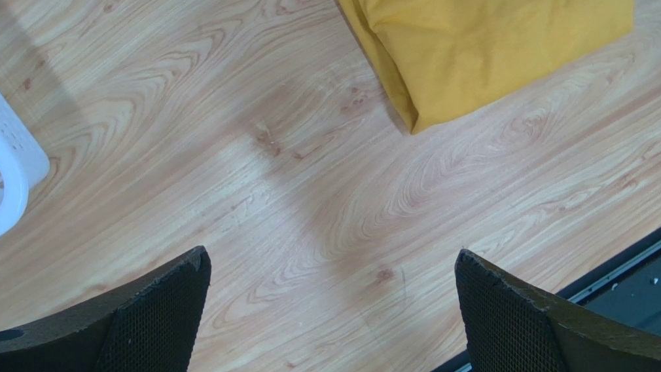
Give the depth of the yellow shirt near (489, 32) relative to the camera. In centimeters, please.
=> 36.1 cm.
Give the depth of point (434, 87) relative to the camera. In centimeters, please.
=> 36.2 cm.
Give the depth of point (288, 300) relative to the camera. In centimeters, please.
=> 40.8 cm.
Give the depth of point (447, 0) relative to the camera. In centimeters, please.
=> 35.8 cm.
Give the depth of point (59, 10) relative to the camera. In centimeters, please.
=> 36.2 cm.
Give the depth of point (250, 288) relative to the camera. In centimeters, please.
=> 40.4 cm.
